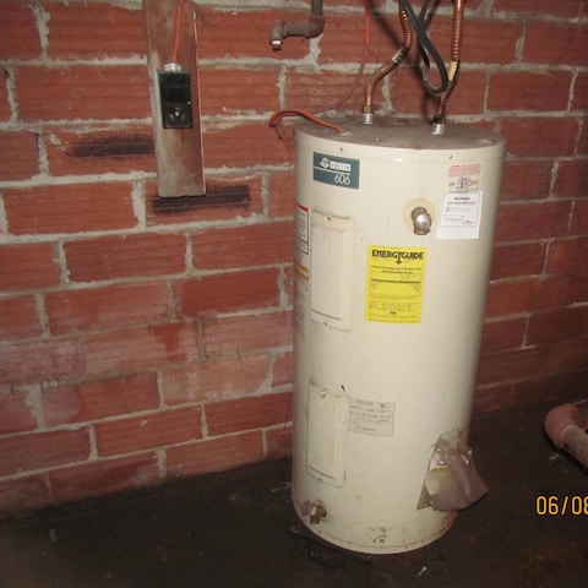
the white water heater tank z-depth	2.4 meters
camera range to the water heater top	2.4 meters
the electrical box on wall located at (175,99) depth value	2.5 meters
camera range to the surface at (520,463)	3.2 meters
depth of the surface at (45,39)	2.4 meters
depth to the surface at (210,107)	2.6 meters
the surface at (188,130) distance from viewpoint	2.6 meters
